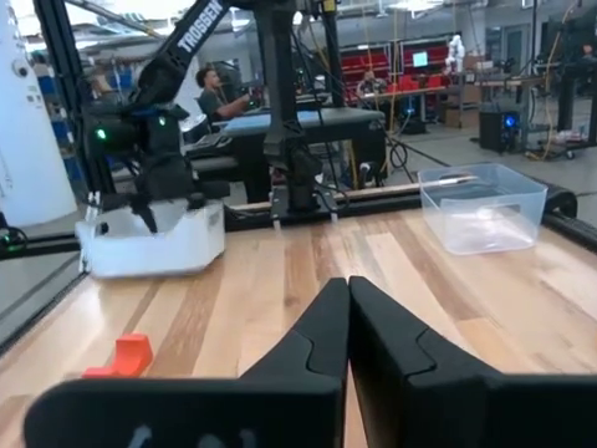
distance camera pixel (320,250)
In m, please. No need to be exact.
0.63
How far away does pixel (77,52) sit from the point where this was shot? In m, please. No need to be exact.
0.67
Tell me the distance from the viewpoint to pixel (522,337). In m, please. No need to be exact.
0.37
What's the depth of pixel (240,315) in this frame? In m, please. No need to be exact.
0.47
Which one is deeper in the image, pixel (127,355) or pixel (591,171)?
pixel (591,171)
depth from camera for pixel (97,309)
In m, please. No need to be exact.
0.53
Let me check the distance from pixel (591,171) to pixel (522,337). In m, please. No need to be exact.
4.55
